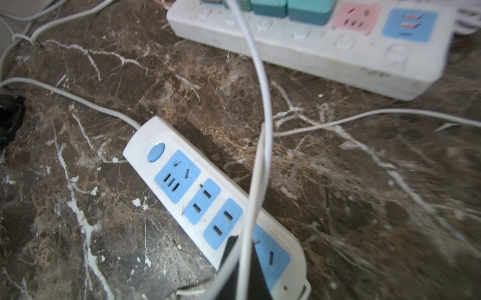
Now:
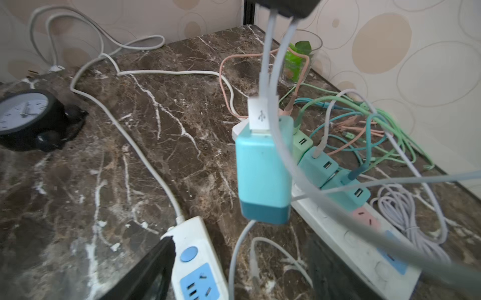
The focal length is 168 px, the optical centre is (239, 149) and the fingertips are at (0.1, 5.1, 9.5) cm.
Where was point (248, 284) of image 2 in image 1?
[241, 157]
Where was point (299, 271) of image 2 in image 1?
[295, 118]
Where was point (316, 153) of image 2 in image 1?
out of view
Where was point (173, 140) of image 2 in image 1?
[115, 73]
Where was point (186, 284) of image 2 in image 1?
[161, 178]
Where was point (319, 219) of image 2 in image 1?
[298, 44]
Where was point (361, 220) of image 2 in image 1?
[354, 16]
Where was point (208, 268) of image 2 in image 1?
[180, 154]
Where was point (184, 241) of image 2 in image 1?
[146, 143]
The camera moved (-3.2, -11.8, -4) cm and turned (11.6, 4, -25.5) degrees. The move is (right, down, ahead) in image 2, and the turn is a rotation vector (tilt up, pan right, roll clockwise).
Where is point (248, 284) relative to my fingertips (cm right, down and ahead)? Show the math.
In image 1: (241, 157)
Lens distortion: small, but non-square pixels can throw off triangulation
Estimated depth ≈ 20.7 cm
Right of the camera ≈ 1.1 cm
Down from the camera ≈ 15.6 cm
From the fingertips = (right, down, depth) - fingertips = (1.1, 15.6, 20.7) - (0.1, 5.1, 9.5) = (1.0, 10.5, 11.2) cm
Would the fingertips close on that exact spot? no
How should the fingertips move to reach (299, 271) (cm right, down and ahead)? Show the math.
In image 1: (295, 118)
Lens distortion: small, but non-square pixels can throw off triangulation
Estimated depth ≈ 21.7 cm
Right of the camera ≈ 7.8 cm
Down from the camera ≈ 14.8 cm
From the fingertips = (right, down, depth) - fingertips = (7.8, 14.8, 21.7) - (0.1, 5.1, 9.5) = (7.7, 9.7, 12.2) cm
Would the fingertips close on that exact spot? no
